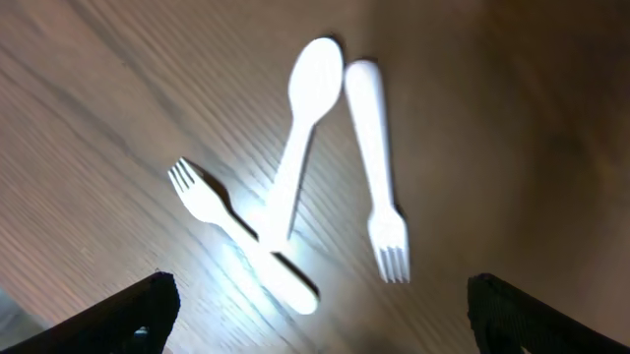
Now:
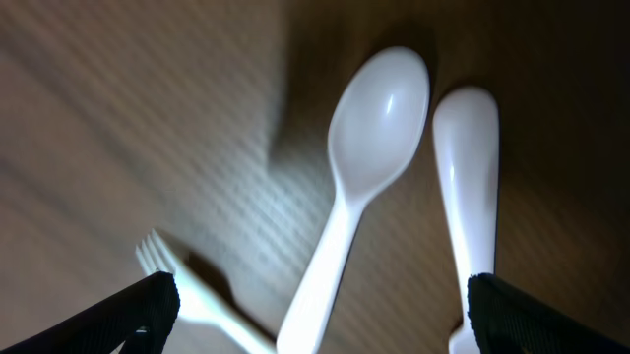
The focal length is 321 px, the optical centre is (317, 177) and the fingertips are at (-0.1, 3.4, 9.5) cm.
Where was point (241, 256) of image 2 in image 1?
[238, 174]
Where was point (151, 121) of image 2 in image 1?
[187, 83]
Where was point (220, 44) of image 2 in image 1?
[231, 37]
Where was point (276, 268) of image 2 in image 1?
[260, 181]
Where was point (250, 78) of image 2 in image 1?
[246, 56]
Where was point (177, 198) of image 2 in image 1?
[199, 134]
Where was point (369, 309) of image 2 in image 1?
[318, 206]
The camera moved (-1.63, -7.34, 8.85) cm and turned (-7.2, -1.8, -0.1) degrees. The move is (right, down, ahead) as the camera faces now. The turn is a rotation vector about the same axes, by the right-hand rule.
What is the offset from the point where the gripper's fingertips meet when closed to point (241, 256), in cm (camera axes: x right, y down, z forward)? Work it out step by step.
Same point in image 1: (238, 174)
Lens distortion: small
With the camera's turn undone = (238, 174) rotated by (7.2, 1.8, 0.1) degrees = (248, 133)
Shift in y = 133 - 256 = -123 px
Pixels from centre = 133 - 177 = -44 px
Depth = (focal length · move down - pixels from centre · move ahead) / shift = (321 · (-7.34) - (-44) · 8.85) / (-123) = (-2356.14 - (-389.4)) / (-123) = -1966.74 / (-123) = 16.0 cm
Right of the camera = (x - centre x) · depth / focal length = (241 - 317) · 16.0 / 321 = -3.8 cm
Down from the camera = (y - centre y) · depth / focal length = (256 - 177) · 16.0 / 321 = 3.9 cm
From the fingertips = (right, down, depth) - fingertips = (-3.8, 3.9, 16.0) - (-0.1, 3.4, 9.5) = (-3.7, 0.5, 6.5) cm
Between the fingers? no
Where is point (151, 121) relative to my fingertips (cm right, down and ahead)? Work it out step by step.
Same point in image 1: (187, 83)
Lens distortion: small
With the camera's turn undone = (187, 83) rotated by (7.2, 1.8, 0.1) degrees = (193, 39)
Shift in y = 39 - 121 = -82 px
Pixels from centre = 39 - 177 = -138 px
Depth = (focal length · move down - pixels from centre · move ahead) / shift = (321 · (-7.34) - (-138) · 8.85) / (-82) = (-2356.14 - (-1221.3)) / (-82) = -1134.84 / (-82) = 13.8 cm
Right of the camera = (x - centre x) · depth / focal length = (151 - 317) · 13.8 / 321 = -7.1 cm
Down from the camera = (y - centre y) · depth / focal length = (121 - 177) · 13.8 / 321 = -2.4 cm
From the fingertips = (right, down, depth) - fingertips = (-7.1, -2.4, 13.8) - (-0.1, 3.4, 9.5) = (-7.0, -5.8, 4.3) cm
Between the fingers? no
